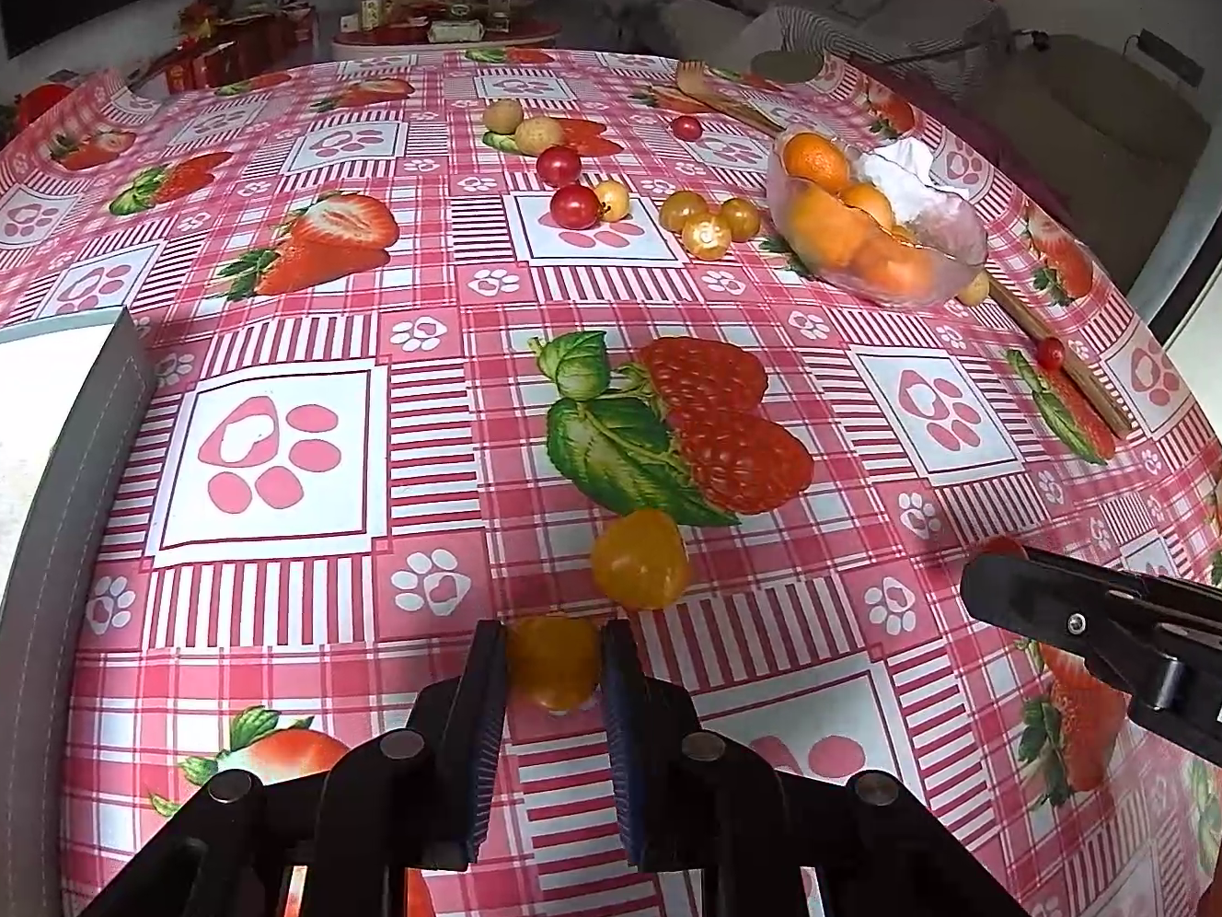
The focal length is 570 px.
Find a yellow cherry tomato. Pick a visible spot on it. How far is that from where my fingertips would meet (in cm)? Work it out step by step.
Where the fingertips would meet: pixel (554, 639), depth: about 13.1 cm
Yellow cherry tomato: pixel (555, 661), depth: about 11.6 cm
Forward = object depth - fingertip depth = 11.6 - 13.1 = -1.5 cm
Right of the fingertips: about 0.0 cm
Down from the fingertips: about 0.1 cm
Total distance = sqrt(forward^2 + right^2 + down^2) = sqrt((-1.5)^2 + 0.0^2 + 0.1^2) = 1.5 cm
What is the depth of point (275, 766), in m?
0.107
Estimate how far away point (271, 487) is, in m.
0.148
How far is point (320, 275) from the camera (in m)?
0.204
